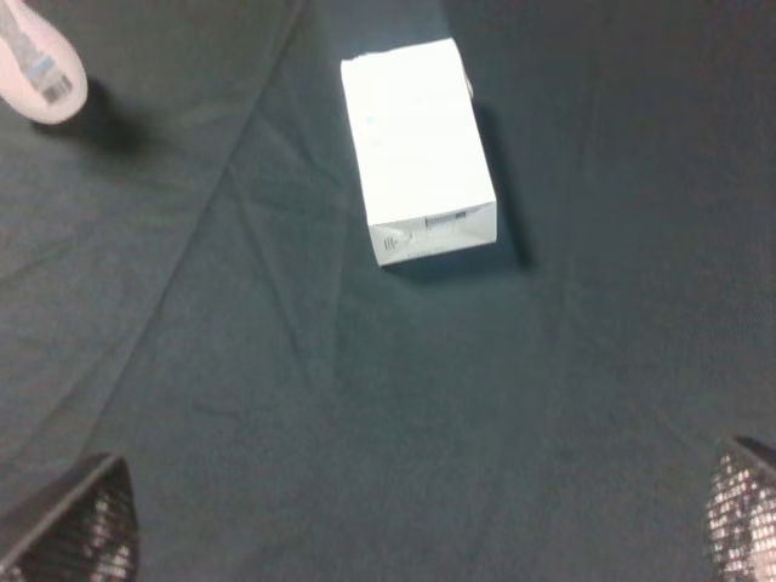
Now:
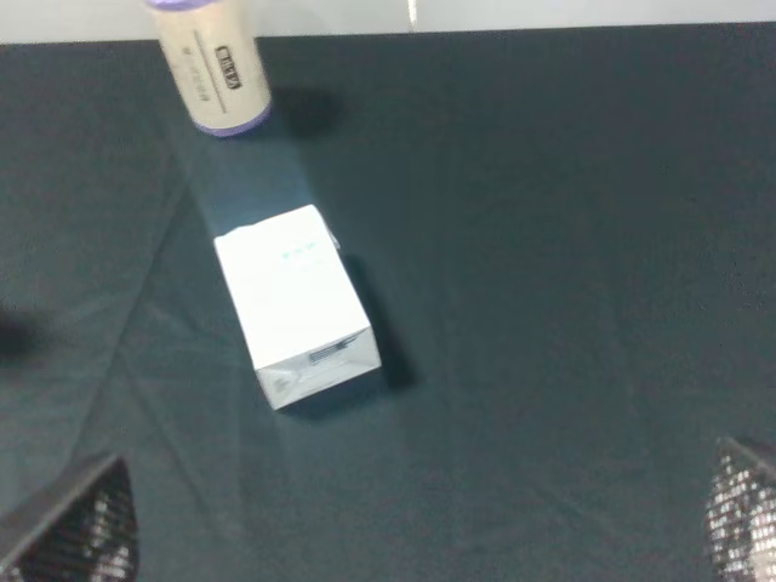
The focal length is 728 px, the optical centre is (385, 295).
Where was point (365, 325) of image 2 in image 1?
[491, 199]
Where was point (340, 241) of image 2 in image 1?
[474, 87]
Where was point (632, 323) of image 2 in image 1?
out of view
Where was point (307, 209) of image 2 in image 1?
[446, 43]
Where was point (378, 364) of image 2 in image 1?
[494, 238]
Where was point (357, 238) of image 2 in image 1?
[496, 86]
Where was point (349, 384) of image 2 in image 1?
[461, 254]
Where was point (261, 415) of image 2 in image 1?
[364, 267]
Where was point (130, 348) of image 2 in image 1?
[240, 168]
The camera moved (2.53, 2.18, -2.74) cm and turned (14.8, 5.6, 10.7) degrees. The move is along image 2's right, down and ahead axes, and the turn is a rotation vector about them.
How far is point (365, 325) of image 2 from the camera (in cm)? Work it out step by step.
Same point in image 1: (491, 199)
Lens distortion: small
Without the rotation = (491, 199) rotated by (-14.8, -5.6, -10.7) degrees = (417, 376)
Disparity in x = 417 − 365 = 52 px
Pixels from centre = 417 − 385 = 32 px
Depth = (focal length × move right − pixels from centre × move ahead) ÷ disparity = (728 × 2.53 − 32 × (-2.74)) ÷ 52 = (1841.84 − (-87.68)) ÷ 52 = 1929.52 ÷ 52 = 37.1 cm
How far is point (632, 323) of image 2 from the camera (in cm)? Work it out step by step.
Same point in image 1: out of view, so can't triangulate
Depth ≈ 39.1 cm
